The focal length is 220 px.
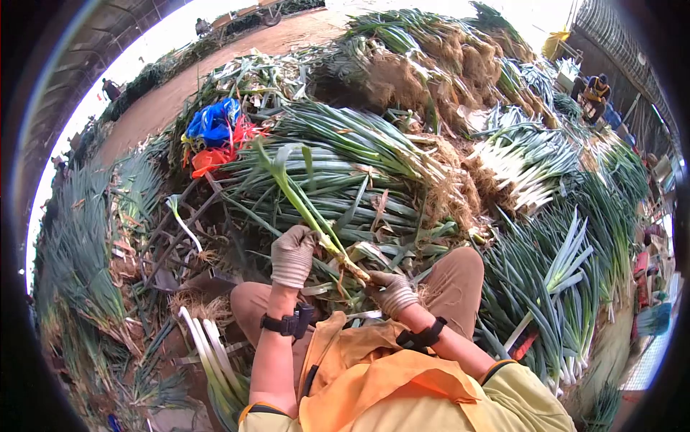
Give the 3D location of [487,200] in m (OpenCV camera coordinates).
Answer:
(0.739, -0.119, 1.056)

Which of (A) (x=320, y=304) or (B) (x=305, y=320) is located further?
(A) (x=320, y=304)

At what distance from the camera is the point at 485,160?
3.528 ft

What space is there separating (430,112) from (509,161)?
57.7 centimetres

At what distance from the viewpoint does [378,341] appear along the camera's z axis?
410 mm

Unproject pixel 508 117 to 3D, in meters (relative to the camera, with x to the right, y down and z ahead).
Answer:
(1.168, -0.786, 1.227)

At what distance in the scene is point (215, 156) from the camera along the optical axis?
0.953 m

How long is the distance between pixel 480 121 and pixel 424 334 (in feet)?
5.369

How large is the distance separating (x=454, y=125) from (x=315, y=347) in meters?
1.473

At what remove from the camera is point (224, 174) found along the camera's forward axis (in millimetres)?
990

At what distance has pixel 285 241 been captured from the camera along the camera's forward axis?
35.2 centimetres

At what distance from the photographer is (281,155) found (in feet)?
1.111

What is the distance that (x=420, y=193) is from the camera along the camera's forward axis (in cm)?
83.1

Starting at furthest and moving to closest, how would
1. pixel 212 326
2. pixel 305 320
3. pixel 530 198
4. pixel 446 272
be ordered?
pixel 530 198 > pixel 212 326 > pixel 446 272 > pixel 305 320

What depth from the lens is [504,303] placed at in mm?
612

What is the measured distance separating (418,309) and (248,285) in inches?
16.24

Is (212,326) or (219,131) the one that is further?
(219,131)

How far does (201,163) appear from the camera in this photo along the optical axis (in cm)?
93.8

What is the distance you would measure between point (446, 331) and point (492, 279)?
51.9cm

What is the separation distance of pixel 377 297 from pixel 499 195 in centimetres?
99.7

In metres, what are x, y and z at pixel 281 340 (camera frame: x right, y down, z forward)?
(-0.118, 0.194, 0.314)

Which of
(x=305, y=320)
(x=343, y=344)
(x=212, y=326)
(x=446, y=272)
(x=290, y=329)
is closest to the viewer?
(x=290, y=329)

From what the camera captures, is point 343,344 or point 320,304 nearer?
point 343,344
